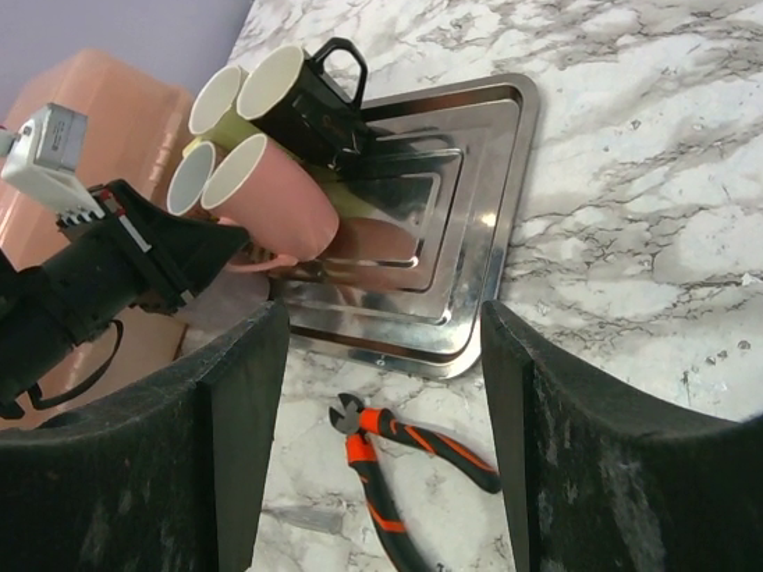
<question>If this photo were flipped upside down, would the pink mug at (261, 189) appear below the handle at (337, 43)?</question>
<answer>no</answer>
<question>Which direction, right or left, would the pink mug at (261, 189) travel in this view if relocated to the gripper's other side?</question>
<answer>right</answer>
